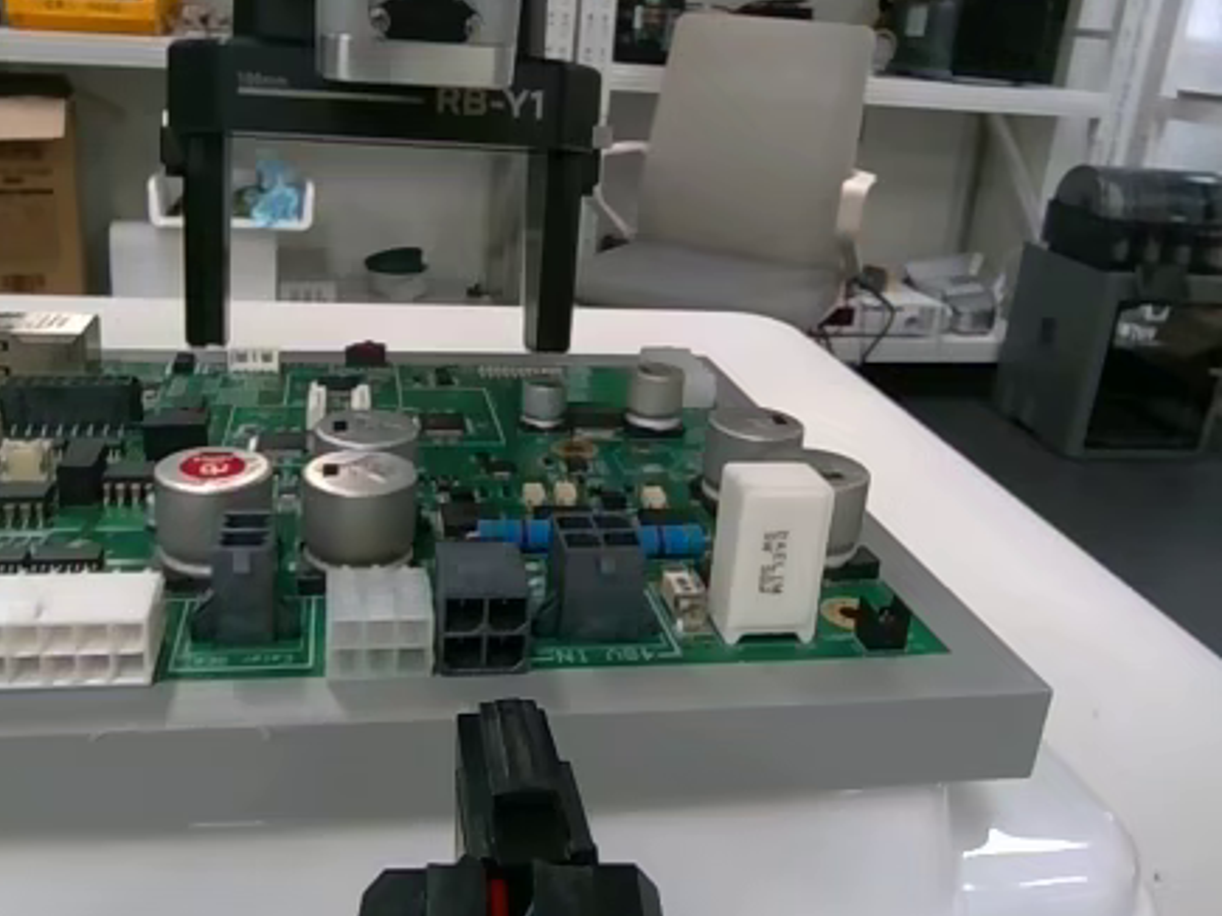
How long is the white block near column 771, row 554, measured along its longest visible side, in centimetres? 2.6 cm
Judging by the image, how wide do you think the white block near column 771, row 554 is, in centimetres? 1.6 cm
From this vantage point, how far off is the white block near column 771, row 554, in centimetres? 16.2 cm
